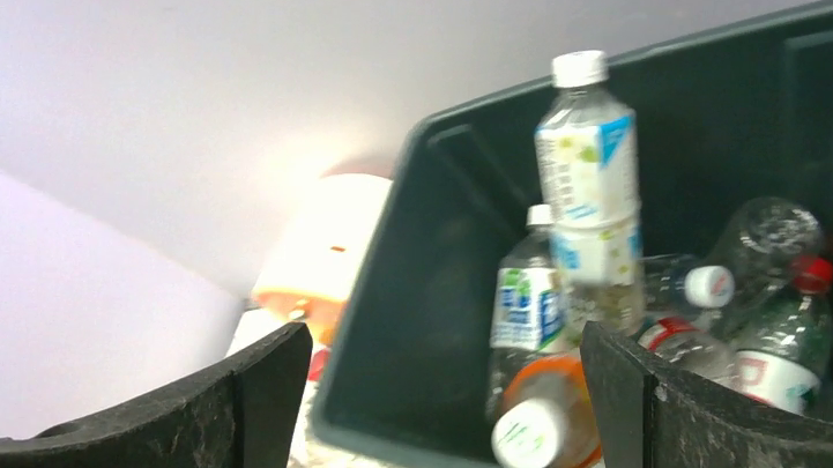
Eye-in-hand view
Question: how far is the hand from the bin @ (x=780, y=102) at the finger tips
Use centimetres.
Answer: 29.1 centimetres

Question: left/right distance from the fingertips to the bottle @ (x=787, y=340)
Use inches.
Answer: 10.2 inches right

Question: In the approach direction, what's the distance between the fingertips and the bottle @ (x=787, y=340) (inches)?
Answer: 4.7 inches

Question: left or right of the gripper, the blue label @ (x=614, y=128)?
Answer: Right

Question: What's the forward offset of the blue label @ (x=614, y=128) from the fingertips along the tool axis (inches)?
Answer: 7.3 inches

